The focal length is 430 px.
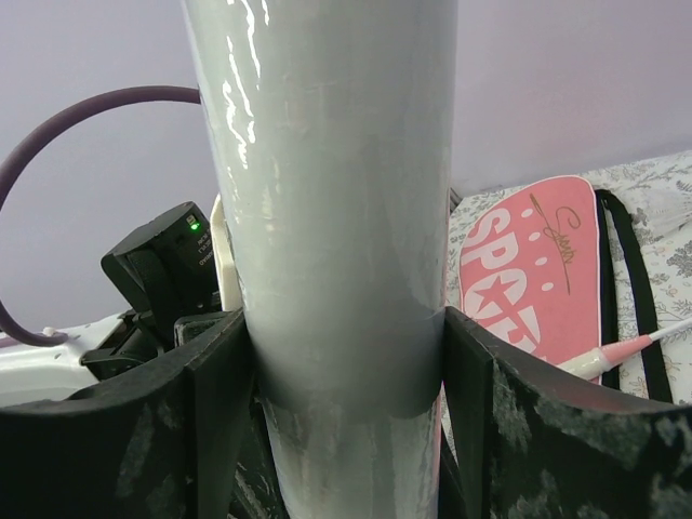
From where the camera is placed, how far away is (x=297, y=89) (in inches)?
3.11

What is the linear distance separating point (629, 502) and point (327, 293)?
2.50 inches

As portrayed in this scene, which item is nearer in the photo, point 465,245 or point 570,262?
point 570,262

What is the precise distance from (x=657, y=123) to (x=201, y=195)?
0.745 m

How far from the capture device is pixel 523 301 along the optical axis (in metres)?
0.578

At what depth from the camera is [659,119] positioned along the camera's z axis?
1.954 feet

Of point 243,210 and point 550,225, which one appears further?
point 550,225

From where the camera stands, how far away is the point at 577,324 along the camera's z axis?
1.600ft

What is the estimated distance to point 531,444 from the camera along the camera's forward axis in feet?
0.232

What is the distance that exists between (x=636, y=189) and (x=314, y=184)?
2.214ft

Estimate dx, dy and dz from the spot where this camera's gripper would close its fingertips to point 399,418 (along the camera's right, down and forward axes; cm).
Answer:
(1.5, 2.4, -3.2)

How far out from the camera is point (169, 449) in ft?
0.250

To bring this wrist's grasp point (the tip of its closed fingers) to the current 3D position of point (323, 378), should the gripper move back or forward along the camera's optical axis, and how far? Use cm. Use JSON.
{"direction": "back", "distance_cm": 4.3}

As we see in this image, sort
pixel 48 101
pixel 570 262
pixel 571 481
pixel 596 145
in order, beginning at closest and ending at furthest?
1. pixel 571 481
2. pixel 570 262
3. pixel 48 101
4. pixel 596 145

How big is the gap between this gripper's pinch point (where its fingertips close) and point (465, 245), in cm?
66.5

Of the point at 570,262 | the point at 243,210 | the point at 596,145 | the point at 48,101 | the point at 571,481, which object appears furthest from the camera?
the point at 596,145

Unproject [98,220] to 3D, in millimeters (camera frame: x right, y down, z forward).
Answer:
(-429, -75, 716)

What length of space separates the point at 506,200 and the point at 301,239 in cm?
77.4

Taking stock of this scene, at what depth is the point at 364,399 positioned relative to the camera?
4.29 inches

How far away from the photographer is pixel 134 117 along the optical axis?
725 mm

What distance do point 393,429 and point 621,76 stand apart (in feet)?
2.191

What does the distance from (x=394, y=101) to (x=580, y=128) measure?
729 millimetres

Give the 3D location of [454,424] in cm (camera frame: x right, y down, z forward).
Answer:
(3.1, 4.7, 12.4)

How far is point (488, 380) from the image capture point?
3.65 inches

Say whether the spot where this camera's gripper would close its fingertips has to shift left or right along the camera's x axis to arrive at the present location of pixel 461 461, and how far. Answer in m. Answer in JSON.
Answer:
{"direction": "right", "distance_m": 0.032}

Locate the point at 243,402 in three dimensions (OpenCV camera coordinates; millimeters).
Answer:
(-32, 41, 125)

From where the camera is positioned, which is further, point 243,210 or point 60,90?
point 60,90
